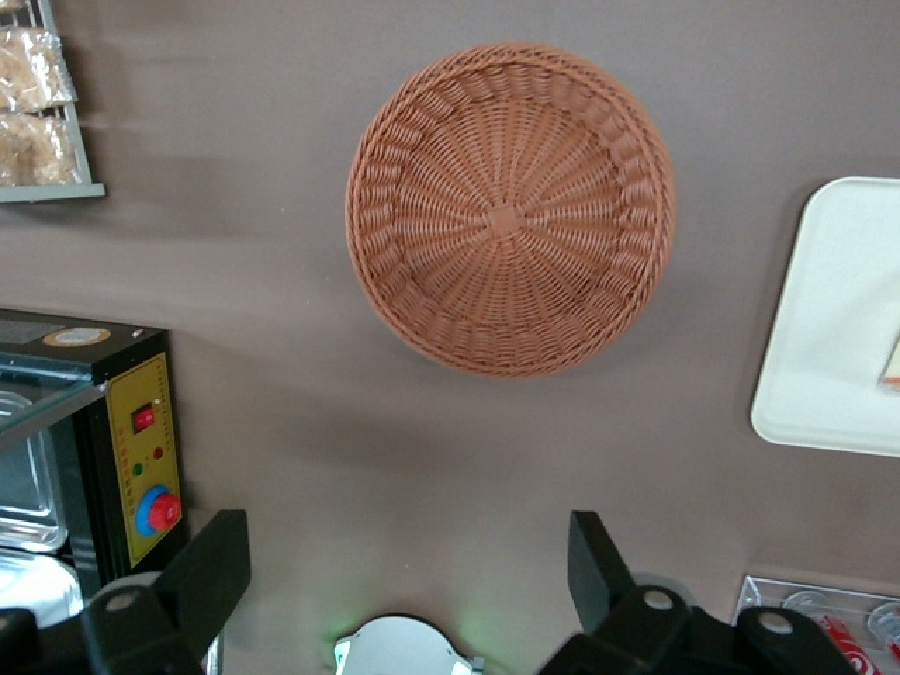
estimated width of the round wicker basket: 28.8 centimeters.
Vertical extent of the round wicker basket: 5.9 centimeters.
